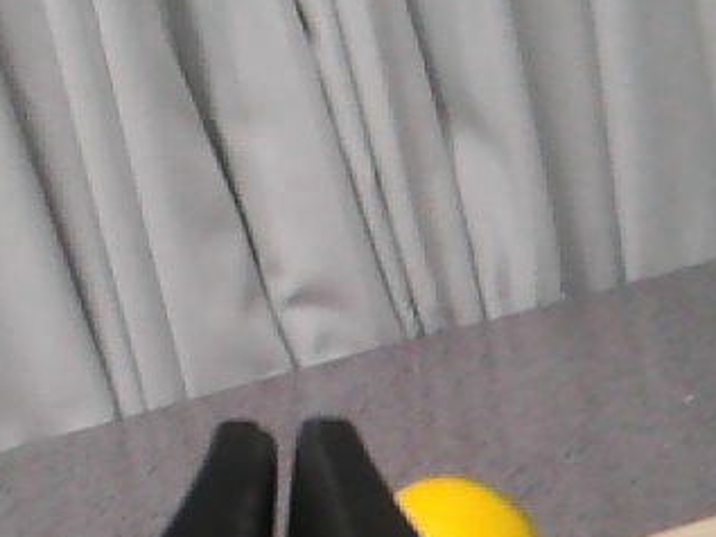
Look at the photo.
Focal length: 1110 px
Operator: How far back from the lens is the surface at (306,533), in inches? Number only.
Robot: 3.8
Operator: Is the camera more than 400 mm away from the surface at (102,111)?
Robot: yes
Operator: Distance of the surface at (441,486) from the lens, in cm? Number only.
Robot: 41.8
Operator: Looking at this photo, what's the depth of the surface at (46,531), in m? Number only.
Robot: 0.610
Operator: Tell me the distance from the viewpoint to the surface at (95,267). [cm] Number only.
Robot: 72.6
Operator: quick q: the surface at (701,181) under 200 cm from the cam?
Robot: yes
